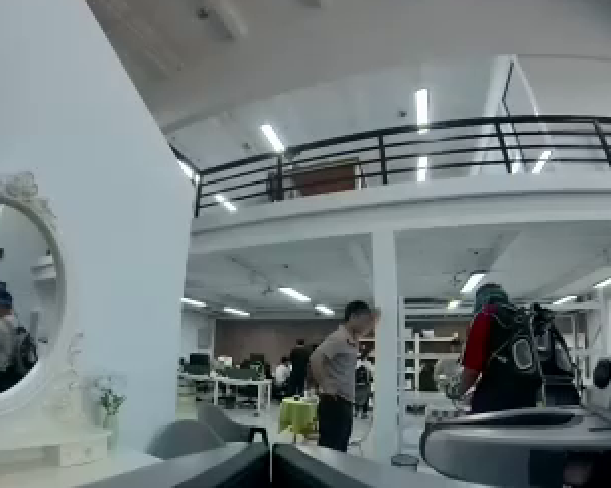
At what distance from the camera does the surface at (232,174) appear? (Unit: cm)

approx. 424.8 cm

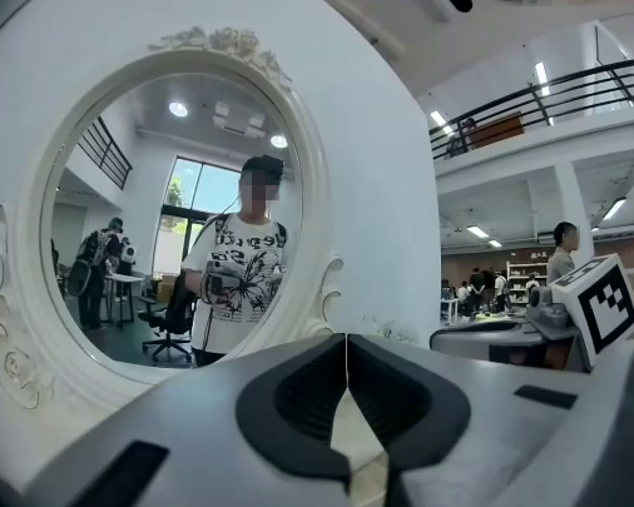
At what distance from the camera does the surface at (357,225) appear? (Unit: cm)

approx. 42.6 cm

